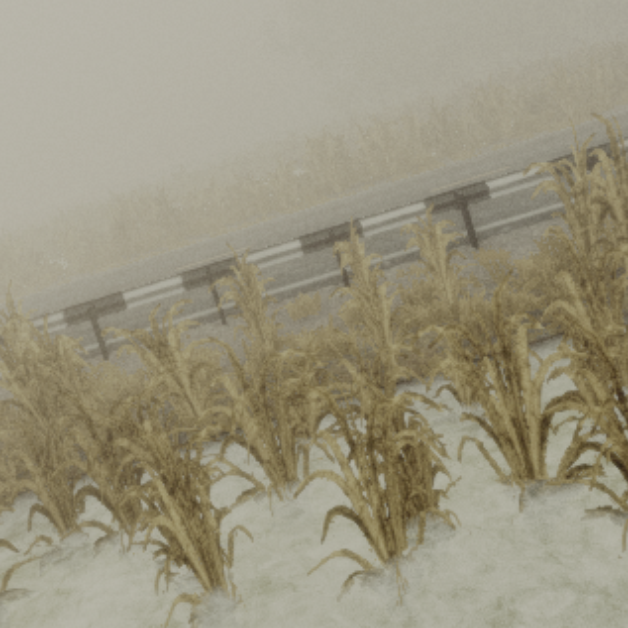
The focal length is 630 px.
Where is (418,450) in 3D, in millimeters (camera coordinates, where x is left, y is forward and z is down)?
(-666, 4799, 873)

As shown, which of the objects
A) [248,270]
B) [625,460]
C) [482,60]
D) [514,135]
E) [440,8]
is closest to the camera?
[625,460]

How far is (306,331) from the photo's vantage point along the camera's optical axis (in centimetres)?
838

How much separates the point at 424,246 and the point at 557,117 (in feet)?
52.9

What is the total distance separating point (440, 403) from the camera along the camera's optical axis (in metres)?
6.61

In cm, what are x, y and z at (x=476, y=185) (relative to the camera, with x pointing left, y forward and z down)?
(-249, 1031, -209)

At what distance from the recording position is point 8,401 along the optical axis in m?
6.69

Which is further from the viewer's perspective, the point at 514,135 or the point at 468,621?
the point at 514,135

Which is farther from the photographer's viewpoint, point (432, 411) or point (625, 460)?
point (432, 411)

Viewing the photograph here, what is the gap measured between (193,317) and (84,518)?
4.45 m

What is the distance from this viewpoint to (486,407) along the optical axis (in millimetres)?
5283

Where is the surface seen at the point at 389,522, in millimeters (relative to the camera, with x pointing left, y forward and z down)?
(-494, 5247, 1461)

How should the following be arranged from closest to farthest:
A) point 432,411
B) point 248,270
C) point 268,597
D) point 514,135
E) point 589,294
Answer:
point 268,597 → point 589,294 → point 432,411 → point 248,270 → point 514,135

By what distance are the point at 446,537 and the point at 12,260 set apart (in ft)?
59.6

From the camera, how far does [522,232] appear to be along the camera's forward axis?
1043 cm

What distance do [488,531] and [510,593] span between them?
2.14 feet

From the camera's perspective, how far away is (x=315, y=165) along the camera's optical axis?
20194mm

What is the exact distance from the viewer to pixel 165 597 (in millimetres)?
6018

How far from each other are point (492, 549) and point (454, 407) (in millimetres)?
1703

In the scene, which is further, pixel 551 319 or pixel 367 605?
pixel 551 319

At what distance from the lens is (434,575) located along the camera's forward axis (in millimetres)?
5470
